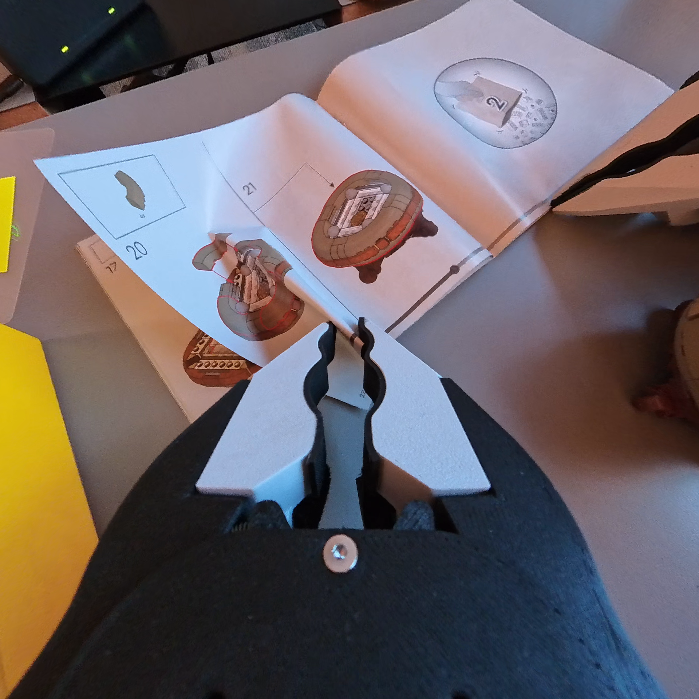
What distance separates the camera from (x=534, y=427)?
152 mm

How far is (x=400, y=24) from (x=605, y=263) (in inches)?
9.83

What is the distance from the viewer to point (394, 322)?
165mm

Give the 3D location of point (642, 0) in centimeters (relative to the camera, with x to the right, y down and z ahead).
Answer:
(23.9, -28.6, 24.0)

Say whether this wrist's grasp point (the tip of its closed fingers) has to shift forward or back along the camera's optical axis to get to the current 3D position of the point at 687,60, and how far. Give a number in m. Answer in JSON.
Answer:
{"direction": "forward", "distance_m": 0.067}

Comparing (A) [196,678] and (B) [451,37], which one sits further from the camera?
(B) [451,37]

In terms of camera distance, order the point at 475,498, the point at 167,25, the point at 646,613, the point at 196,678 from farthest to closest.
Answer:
the point at 167,25 > the point at 646,613 > the point at 475,498 > the point at 196,678

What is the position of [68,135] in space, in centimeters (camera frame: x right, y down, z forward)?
(-20.5, -15.6, 21.4)

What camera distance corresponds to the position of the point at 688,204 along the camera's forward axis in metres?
0.142

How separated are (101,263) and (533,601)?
24.8cm

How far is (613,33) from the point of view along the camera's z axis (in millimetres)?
230

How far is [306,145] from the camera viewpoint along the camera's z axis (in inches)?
7.61

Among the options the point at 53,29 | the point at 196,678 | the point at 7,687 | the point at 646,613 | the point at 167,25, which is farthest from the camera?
the point at 167,25

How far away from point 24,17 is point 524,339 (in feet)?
1.284

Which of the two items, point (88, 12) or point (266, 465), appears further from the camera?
point (88, 12)

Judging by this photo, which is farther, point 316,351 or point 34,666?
point 316,351

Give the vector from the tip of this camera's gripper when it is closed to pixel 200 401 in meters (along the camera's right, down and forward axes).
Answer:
(-0.080, 0.042, 0.007)

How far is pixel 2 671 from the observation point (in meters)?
0.088

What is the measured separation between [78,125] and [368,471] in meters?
0.317

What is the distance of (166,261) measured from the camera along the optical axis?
14.9cm

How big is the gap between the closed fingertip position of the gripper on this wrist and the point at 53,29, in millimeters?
314

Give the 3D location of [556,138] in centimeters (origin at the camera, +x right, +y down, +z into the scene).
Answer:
(14.1, -14.4, 20.0)

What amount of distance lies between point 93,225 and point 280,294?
83mm

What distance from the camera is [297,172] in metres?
0.190

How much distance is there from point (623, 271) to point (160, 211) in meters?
0.264

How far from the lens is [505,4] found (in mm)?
242

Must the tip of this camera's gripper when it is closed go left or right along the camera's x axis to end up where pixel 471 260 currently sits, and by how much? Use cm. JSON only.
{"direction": "right", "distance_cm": 7.1}
